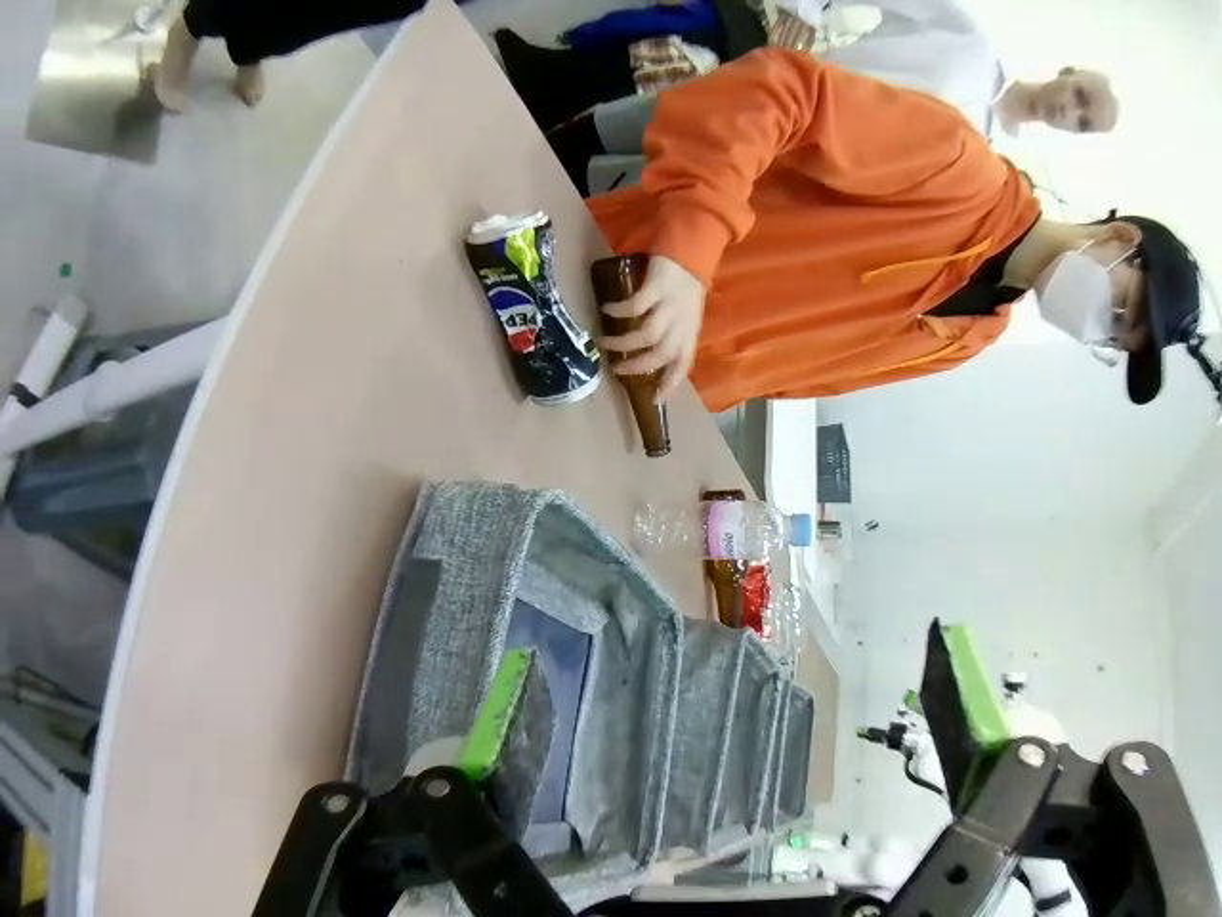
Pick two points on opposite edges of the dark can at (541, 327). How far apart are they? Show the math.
Actual span ≈ 13.6 cm
Edges: (500, 215), (569, 402)
Span in the image = √((569 - 500)² + (402 - 215)²) = 199 px
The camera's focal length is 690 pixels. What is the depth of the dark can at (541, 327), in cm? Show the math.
Distance = focal length · actual span / span in the image = 690 · 13.6 / 199 = 47.2 cm
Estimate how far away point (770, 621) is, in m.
1.218
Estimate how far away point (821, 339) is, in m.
0.820
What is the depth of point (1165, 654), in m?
2.736
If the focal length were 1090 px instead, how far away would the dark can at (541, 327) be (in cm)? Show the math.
Distance = focal length · actual span / span in the image = 1090 · 13.6 / 199 = 74.5 cm
